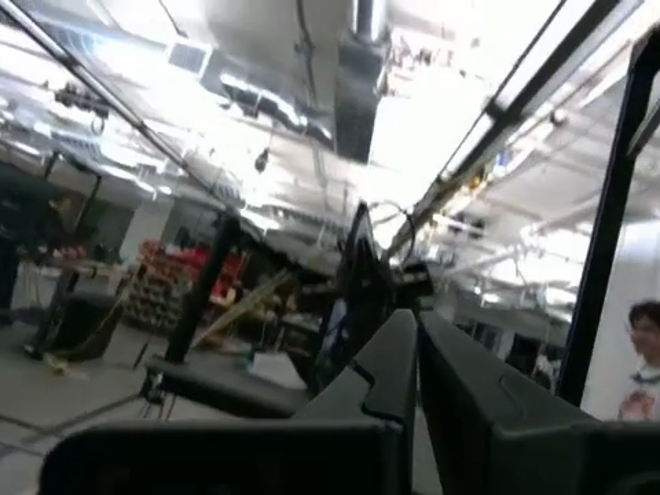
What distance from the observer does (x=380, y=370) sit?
72 millimetres

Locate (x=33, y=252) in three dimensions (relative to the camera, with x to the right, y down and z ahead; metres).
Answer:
(-2.749, 0.048, 4.435)

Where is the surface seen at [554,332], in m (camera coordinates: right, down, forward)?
(2.358, 0.889, 4.429)

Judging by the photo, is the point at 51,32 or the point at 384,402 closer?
the point at 384,402

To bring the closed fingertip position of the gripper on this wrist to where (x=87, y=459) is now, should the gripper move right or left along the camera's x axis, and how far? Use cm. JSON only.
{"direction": "left", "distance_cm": 4.1}

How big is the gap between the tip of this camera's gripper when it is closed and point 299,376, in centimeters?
125.4

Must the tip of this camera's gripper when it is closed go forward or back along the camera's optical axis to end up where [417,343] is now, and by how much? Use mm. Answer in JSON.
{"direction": "back", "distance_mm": 21}

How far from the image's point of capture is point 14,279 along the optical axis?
4.35m

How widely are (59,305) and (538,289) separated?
4624 mm

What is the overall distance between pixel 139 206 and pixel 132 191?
0.18 meters

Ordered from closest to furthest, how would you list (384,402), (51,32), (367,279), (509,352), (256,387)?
(384,402), (367,279), (256,387), (51,32), (509,352)

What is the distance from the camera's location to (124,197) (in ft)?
16.03

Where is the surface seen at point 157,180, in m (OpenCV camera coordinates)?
(-1.854, -0.721, 5.045)

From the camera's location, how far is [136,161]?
16.287 feet

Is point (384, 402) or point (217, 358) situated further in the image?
point (217, 358)

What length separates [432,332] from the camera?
8.9 cm

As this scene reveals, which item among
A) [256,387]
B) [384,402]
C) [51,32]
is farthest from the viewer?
[51,32]

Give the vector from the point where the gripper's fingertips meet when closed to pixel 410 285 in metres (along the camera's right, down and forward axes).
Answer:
(0.092, 0.033, 0.508)

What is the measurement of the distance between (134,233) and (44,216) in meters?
0.79

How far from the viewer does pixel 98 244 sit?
15.327 ft

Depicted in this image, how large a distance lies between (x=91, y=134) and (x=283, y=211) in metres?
2.08

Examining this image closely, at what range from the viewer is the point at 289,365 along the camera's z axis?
130.3 centimetres

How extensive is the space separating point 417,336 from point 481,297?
15.921ft

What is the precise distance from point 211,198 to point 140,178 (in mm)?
742

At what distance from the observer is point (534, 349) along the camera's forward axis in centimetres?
446.5

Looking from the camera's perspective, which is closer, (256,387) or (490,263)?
(256,387)

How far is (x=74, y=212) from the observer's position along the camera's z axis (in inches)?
184.74
